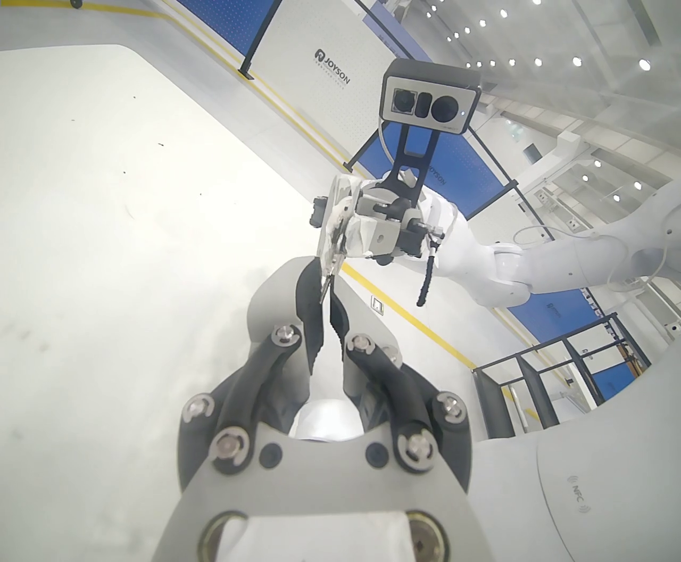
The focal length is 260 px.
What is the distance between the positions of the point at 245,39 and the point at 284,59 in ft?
1.302

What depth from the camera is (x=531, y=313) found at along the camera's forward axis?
380.5 centimetres

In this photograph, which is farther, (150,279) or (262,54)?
(262,54)

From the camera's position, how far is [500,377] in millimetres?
2418

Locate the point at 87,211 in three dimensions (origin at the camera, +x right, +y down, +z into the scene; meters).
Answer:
(-0.269, -0.076, 0.265)

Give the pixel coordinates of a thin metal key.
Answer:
[326,281]

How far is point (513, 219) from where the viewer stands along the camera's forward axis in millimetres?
2922

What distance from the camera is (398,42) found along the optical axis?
2137 mm

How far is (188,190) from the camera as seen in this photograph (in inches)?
15.00

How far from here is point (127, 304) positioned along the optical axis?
0.813ft

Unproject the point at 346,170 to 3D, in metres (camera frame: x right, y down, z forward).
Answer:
(0.183, -1.243, 2.871)

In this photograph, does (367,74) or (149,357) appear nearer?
(149,357)

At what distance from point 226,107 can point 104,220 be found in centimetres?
214.9

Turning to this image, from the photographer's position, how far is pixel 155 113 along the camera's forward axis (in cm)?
41.8

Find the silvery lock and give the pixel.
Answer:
(332, 234)

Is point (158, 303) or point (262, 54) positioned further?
point (262, 54)

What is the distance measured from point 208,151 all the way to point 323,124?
2.636 meters

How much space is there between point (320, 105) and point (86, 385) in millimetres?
3025

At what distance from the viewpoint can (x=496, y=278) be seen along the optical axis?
0.396m
